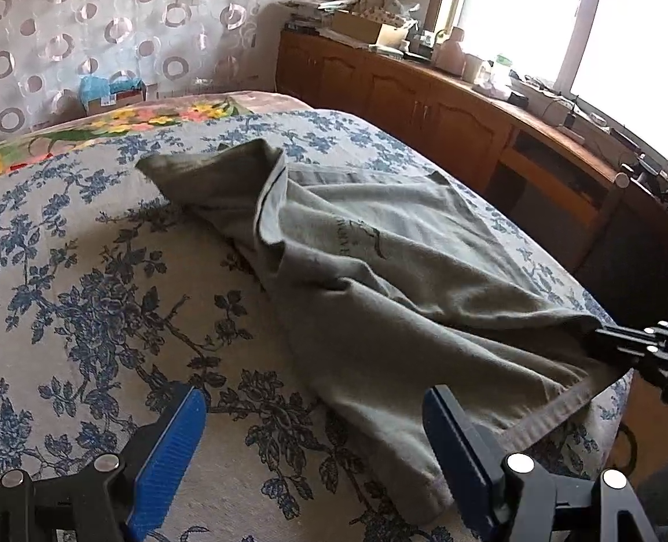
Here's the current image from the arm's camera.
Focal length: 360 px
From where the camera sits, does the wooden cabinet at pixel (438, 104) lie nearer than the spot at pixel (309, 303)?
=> No
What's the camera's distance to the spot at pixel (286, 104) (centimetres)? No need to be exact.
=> 123 cm
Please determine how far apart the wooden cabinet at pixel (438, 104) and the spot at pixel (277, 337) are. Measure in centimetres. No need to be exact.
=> 137 cm
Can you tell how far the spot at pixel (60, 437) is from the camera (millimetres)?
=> 105 mm
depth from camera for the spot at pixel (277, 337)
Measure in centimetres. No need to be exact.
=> 17 cm
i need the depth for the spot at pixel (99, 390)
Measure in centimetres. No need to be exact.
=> 13 cm
